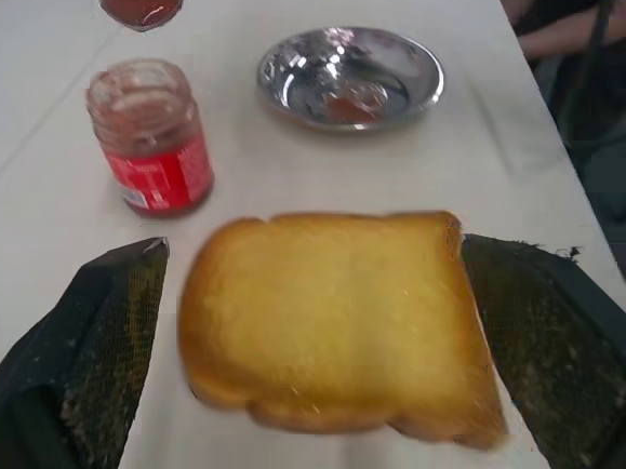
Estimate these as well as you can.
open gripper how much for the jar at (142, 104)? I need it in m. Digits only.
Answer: 0.055
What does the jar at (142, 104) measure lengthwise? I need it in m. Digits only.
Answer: 0.091
